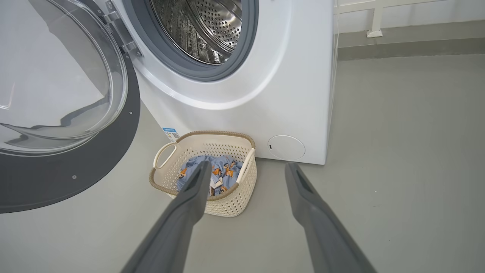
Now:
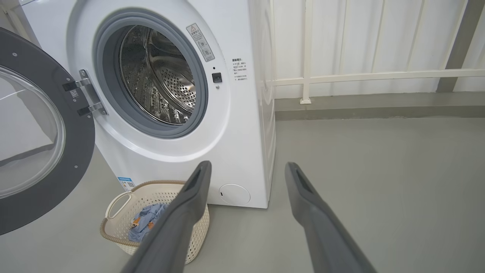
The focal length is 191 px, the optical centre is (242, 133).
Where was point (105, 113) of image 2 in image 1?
[140, 55]
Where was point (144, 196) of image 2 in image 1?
[189, 147]
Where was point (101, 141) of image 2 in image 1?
[141, 89]
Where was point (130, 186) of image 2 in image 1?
[175, 137]
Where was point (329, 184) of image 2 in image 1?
[408, 139]
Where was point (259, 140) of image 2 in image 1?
[327, 78]
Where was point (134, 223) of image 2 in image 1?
[181, 174]
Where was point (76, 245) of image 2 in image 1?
[133, 190]
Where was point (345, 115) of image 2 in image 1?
[430, 51]
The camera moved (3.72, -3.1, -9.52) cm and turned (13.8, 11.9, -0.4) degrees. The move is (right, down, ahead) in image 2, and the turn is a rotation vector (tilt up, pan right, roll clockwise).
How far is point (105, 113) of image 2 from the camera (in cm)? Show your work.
Match in image 1: (140, 55)
Lens distortion: small
Corrected for the turn = (140, 55) rotated by (-13.8, -11.9, 0.4) degrees = (92, 97)
Disparity in y = 97 - 113 = -16 px
Pixels from centre = 97 - 133 = -36 px
Depth = (focal length * move down - pixels from centre * move ahead) / disparity = (191 * (-3.1) - (-36) * (-9.52)) / (-16) = (-592.1 - 342.72) / (-16) = -934.82 / (-16) = 58.4 cm
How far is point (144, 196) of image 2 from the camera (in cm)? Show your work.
Match in image 1: (189, 147)
Lens distortion: small
Corrected for the turn = (189, 147) rotated by (-13.8, -11.9, 0.4) degrees = (138, 198)
Disparity in x = 138 - 144 = -6 px, too small to triangulate
Depth: about 65.5 cm
